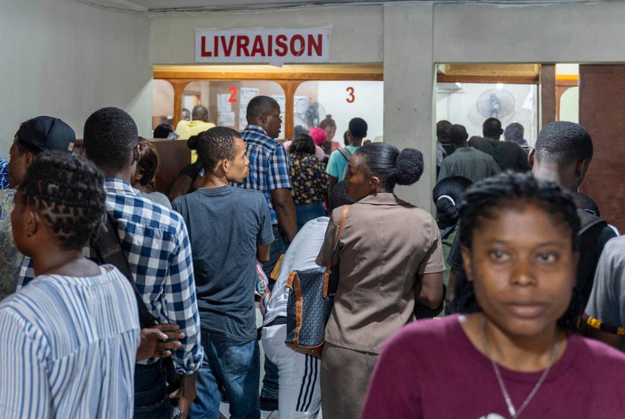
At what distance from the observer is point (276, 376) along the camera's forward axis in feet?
16.0

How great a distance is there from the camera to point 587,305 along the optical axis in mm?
2490

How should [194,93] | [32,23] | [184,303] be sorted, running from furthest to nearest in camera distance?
1. [194,93]
2. [32,23]
3. [184,303]

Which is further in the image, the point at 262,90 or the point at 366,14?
the point at 262,90

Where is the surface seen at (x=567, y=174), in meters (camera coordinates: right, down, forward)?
(0.96, -0.13, 2.87)

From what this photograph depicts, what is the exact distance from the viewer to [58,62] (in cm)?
703

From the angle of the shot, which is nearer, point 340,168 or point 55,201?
point 55,201

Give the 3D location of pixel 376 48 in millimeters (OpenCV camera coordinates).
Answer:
(644, -1623, 7616)

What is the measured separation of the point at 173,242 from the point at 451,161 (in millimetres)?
5031

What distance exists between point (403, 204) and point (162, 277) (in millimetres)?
1172

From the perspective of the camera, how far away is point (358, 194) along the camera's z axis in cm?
342

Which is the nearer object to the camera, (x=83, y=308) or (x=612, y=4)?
(x=83, y=308)

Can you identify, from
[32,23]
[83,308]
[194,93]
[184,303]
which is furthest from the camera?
[194,93]

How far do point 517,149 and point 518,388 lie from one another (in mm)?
7085

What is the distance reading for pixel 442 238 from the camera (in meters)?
3.69

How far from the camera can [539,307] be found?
1.49m

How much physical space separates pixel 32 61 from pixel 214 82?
18.1ft

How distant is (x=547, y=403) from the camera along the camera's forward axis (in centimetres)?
150

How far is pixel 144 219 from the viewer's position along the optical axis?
2553 mm

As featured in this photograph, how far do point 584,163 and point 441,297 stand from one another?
0.84 metres

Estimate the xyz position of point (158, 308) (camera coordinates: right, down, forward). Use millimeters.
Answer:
(-551, 355, 2675)

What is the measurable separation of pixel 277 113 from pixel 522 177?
436 cm

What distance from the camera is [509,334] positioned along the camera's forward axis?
1535 millimetres
